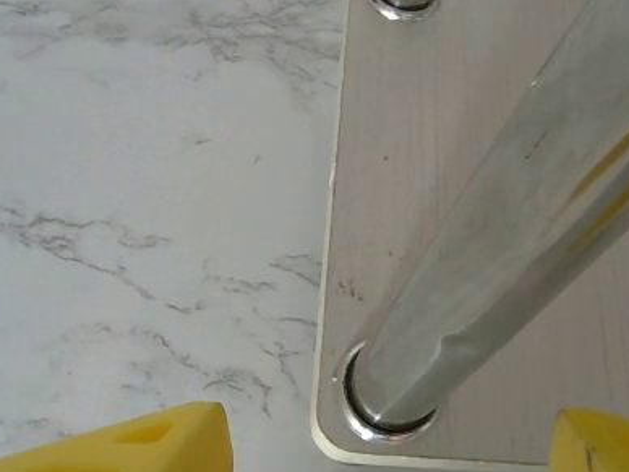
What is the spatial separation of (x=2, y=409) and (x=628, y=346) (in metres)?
0.210

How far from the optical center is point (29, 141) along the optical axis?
0.908 feet

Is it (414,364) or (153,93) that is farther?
(153,93)

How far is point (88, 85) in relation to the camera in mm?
294

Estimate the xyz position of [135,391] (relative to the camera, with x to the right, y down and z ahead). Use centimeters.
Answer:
(-6.3, 5.6, 23.4)

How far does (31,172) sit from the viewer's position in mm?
270

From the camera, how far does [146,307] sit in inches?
9.80

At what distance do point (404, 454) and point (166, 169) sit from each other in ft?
0.536

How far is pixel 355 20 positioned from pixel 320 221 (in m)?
0.084

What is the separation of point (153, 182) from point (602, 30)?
235 mm

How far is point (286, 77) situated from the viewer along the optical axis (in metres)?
0.310

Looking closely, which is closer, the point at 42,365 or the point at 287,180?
the point at 42,365

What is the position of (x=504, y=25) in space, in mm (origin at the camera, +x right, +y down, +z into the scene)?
(78, -87, 254)

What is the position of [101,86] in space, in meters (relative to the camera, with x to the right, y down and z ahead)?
(-0.094, -0.066, 0.295)

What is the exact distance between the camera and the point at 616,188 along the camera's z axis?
66mm

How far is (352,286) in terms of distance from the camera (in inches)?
7.63

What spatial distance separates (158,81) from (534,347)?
0.205 meters

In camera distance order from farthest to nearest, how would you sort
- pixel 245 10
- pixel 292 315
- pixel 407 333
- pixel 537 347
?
pixel 245 10 → pixel 292 315 → pixel 537 347 → pixel 407 333

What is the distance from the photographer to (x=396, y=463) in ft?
0.582

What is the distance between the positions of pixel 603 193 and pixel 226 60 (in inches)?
10.46

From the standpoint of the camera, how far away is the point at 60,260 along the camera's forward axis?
254 millimetres

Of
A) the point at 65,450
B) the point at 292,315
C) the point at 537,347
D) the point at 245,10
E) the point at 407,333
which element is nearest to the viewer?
the point at 65,450
